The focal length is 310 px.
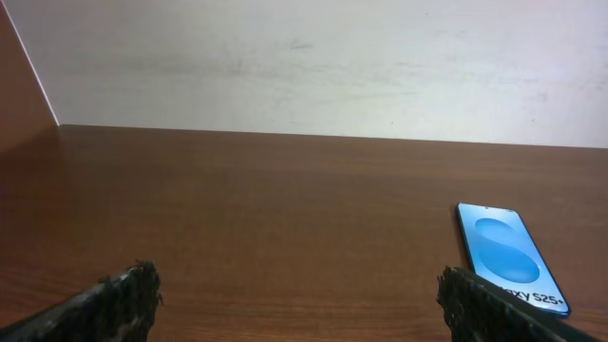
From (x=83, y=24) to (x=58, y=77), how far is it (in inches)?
5.26

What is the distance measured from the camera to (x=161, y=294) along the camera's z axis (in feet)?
0.966

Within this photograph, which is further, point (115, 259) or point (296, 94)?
point (296, 94)

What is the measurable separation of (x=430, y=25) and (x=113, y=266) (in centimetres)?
57.7

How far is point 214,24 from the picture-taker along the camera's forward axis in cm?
54.6

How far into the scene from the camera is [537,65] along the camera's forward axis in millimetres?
536

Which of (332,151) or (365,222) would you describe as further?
(332,151)

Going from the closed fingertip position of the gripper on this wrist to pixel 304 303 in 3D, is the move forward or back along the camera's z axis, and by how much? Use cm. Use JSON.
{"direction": "forward", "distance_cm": 19.2}

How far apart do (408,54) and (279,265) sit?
432 mm

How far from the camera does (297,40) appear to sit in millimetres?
549

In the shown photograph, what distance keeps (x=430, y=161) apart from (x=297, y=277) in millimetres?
343

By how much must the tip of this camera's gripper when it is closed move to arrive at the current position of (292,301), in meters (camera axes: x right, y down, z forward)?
(-0.011, 0.088, 0.193)

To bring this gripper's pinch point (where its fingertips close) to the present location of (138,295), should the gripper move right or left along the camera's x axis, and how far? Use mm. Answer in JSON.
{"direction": "left", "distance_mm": 45}

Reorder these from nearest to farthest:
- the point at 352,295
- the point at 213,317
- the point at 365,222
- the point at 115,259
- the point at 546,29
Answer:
the point at 213,317
the point at 352,295
the point at 115,259
the point at 365,222
the point at 546,29

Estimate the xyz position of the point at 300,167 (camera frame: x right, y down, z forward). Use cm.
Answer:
(-0.7, -0.6, 51.4)

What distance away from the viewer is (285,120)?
626 millimetres

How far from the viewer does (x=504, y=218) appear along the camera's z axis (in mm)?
386

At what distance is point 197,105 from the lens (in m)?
0.626

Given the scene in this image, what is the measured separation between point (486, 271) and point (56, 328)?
0.356 metres

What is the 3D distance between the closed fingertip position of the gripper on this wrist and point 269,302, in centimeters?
21.4

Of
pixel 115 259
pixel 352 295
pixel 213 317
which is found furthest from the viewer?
pixel 115 259

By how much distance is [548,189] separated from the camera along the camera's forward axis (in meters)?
0.466

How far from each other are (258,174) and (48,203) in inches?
11.40

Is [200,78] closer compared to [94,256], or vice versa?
[94,256]

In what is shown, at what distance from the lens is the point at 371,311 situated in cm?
28.1

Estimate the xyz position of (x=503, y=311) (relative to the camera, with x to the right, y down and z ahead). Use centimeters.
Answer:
(4.6, 3.2, 7.0)

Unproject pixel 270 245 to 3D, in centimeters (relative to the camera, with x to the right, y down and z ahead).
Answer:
(-3.9, 8.5, 35.3)
